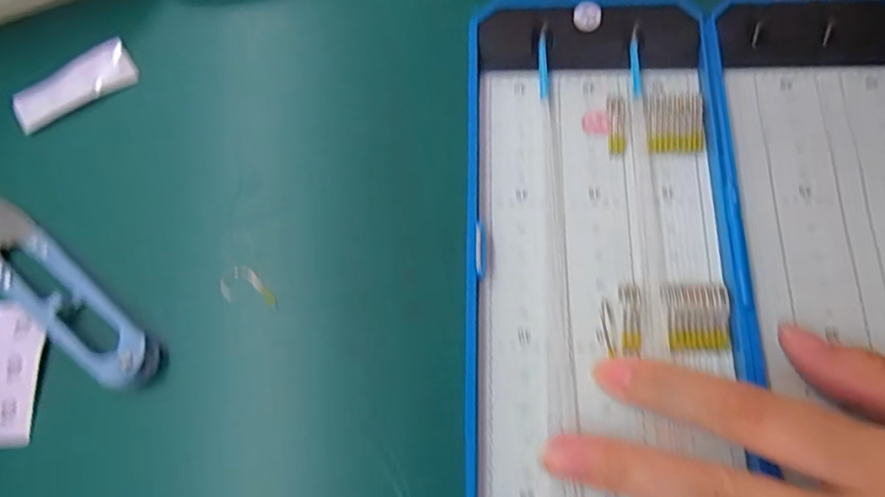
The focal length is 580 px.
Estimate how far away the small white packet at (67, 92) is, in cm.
22.9
